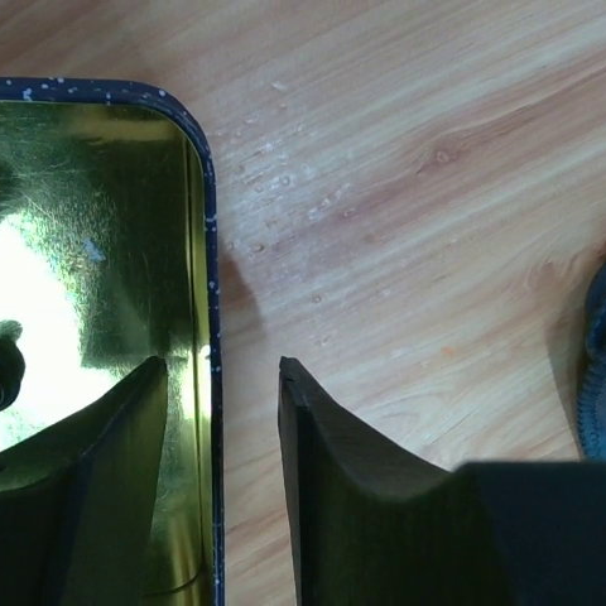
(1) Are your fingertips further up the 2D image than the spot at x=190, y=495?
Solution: Yes.
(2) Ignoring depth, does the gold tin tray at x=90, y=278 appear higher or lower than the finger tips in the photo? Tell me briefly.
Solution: The gold tin tray at x=90, y=278 is higher in the photo.
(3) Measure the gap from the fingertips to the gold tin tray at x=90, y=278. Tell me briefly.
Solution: Estimated at 4.3 centimetres.
